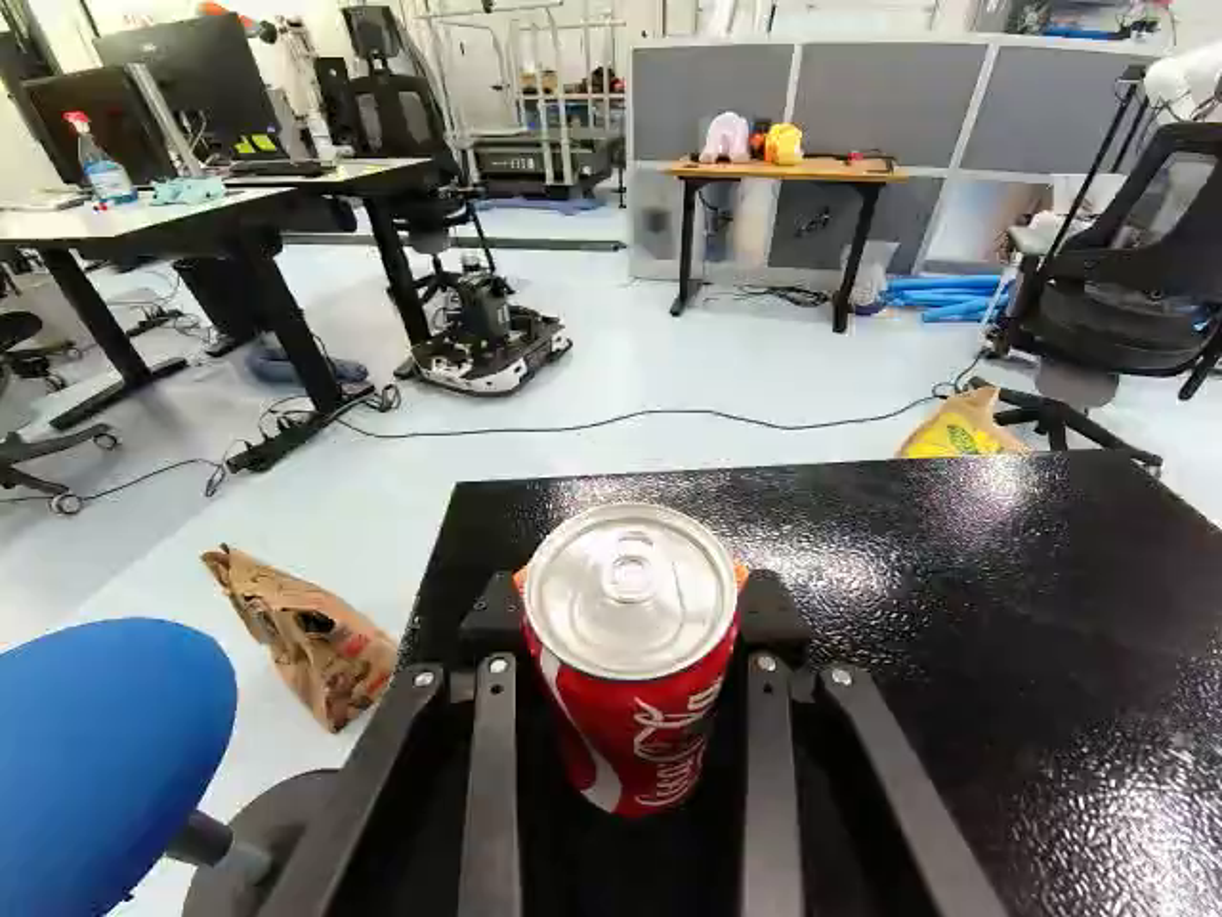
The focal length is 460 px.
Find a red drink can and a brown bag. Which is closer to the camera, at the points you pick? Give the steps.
Red drink can: pixel (631, 591), depth ≈ 12.1 cm
Brown bag: pixel (333, 658), depth ≈ 82.6 cm
Depths: 12.1 < 82.6
Closer: red drink can
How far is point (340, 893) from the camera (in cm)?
7.9
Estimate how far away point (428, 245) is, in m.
2.49
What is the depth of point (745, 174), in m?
2.02
